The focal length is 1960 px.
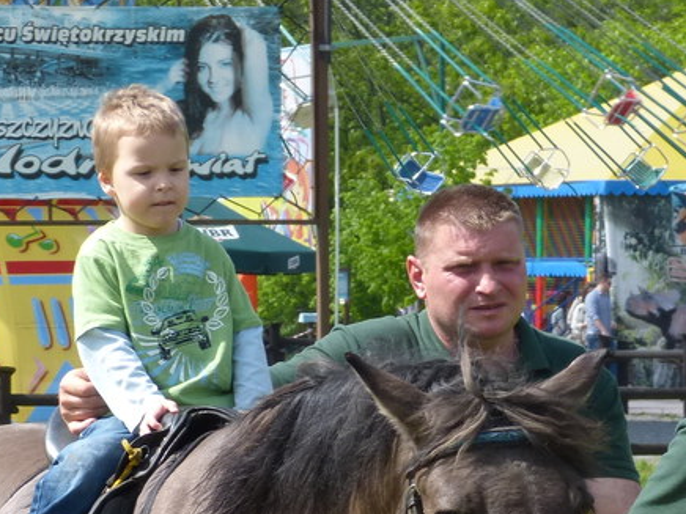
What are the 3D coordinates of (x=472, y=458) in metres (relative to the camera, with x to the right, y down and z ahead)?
(0.22, 0.35, 3.39)

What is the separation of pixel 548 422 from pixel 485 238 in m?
0.86

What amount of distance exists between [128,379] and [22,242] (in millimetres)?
16083

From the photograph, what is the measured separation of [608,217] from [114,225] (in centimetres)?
2721

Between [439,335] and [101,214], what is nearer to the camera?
[439,335]

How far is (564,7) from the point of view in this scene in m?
21.6

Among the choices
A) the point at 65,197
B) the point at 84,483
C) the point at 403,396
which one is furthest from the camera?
the point at 65,197

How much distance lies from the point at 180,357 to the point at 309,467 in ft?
2.50

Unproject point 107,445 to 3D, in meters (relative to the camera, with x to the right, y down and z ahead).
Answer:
(-0.53, 0.42, 4.37)

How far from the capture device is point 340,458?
3744 millimetres

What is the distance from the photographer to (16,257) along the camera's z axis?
20.2 metres

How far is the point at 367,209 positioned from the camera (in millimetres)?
30620

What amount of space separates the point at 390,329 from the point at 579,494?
1114mm

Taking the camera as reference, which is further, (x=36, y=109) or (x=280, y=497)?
(x=36, y=109)

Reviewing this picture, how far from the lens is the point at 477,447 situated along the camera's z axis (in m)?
3.41

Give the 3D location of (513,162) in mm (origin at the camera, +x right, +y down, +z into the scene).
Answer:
(1938, -1069, 22452)

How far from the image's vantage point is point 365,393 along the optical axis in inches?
148

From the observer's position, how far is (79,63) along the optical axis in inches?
638

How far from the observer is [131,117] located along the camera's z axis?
4.50 m

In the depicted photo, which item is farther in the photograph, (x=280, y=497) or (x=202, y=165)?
(x=202, y=165)

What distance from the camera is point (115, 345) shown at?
4.36m

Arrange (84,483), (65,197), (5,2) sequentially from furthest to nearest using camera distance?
1. (5,2)
2. (65,197)
3. (84,483)

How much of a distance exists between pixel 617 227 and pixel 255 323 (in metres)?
27.0
